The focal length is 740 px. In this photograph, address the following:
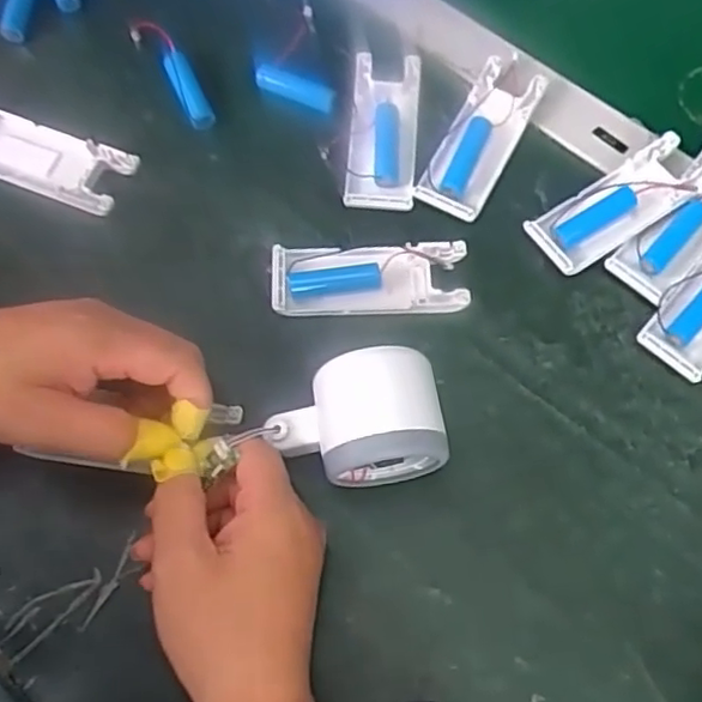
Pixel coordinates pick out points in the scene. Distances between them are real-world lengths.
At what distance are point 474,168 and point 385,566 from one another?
22.6cm

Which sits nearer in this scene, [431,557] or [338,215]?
[431,557]

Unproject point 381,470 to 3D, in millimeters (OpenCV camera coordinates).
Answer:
(15, 59, 362)

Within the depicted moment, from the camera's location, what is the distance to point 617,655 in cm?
34.2

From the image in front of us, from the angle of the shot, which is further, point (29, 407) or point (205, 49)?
point (205, 49)

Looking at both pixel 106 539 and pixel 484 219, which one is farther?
pixel 484 219

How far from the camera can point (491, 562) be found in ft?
1.176

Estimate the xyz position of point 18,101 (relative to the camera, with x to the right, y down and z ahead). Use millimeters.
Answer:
(-198, -149, 462)

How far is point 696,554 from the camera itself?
358 mm

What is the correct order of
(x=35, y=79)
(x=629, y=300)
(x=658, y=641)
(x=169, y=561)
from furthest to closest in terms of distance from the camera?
(x=35, y=79), (x=629, y=300), (x=658, y=641), (x=169, y=561)

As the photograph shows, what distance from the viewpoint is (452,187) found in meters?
0.419

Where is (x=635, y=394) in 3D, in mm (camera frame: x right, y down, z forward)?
(152, 23, 387)

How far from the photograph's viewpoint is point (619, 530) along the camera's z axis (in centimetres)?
36.3

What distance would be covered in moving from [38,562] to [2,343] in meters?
0.112

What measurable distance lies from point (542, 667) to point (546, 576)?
42 millimetres

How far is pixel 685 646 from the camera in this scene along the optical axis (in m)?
0.344

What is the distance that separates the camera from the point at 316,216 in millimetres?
434

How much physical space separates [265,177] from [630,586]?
0.300m

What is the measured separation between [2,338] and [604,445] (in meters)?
0.288

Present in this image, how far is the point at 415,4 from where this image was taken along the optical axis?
0.477 metres

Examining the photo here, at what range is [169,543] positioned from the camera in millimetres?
292

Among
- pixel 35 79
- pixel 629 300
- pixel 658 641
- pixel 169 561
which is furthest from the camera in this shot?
pixel 35 79

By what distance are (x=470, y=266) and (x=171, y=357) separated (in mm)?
177
